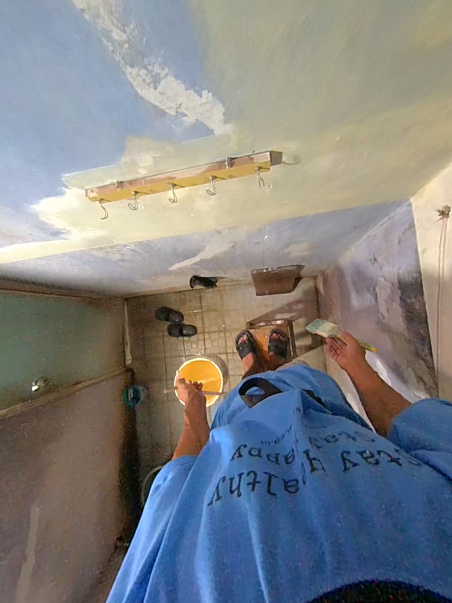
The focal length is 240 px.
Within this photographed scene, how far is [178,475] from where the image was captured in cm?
33.0

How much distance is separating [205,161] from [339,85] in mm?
236

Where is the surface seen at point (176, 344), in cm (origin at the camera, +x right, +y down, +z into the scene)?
(-47.5, 41.1, 228.2)

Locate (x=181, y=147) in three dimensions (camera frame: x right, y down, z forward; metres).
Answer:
(-0.079, -0.273, 0.424)

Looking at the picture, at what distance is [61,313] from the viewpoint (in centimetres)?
173.8

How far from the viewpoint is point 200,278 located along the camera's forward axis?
1617 millimetres

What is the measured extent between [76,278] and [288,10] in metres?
1.741

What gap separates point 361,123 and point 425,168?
0.286 m

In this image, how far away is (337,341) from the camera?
2.333 feet

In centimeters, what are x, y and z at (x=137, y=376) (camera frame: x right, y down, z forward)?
(-86.5, 73.4, 234.2)

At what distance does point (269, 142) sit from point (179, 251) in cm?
67.2

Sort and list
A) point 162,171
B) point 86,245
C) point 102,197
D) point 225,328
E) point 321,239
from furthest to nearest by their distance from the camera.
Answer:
point 225,328, point 321,239, point 86,245, point 102,197, point 162,171

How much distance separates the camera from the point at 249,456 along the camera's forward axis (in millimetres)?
271

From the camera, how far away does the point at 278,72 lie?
0.310 meters

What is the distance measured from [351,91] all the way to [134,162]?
1.211 ft

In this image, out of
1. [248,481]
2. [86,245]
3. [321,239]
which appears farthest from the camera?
[321,239]

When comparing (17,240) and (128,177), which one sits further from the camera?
(17,240)

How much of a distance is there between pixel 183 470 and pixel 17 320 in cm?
169.1

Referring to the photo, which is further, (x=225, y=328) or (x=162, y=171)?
(x=225, y=328)

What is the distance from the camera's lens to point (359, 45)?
0.295 meters

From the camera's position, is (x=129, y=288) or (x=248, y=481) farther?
(x=129, y=288)

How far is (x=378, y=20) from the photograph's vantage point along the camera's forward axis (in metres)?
0.278

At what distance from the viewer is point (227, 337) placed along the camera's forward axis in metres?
2.216
